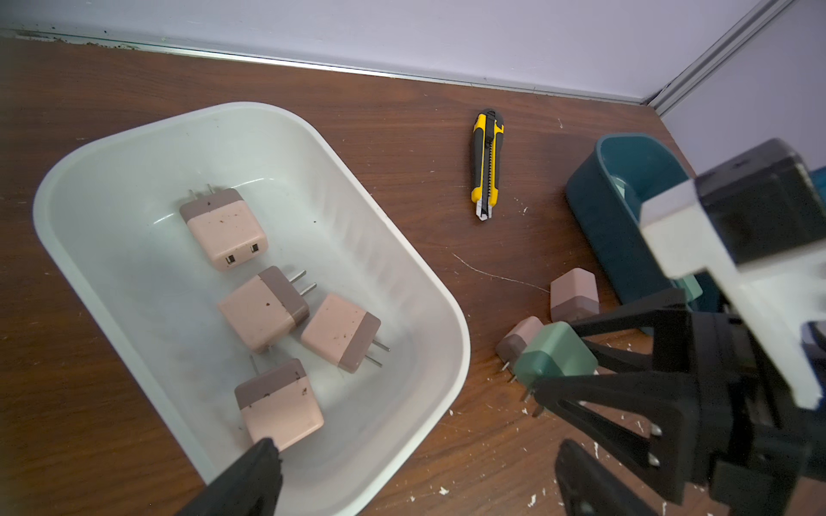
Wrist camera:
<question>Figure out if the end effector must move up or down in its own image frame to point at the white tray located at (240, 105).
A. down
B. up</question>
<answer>B</answer>
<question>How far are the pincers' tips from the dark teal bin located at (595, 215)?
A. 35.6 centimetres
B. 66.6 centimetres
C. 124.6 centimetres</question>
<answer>A</answer>
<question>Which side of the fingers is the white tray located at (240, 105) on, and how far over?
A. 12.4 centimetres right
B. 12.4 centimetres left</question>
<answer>B</answer>
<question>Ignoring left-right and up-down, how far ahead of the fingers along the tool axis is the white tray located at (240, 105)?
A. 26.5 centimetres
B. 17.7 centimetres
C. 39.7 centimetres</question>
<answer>B</answer>
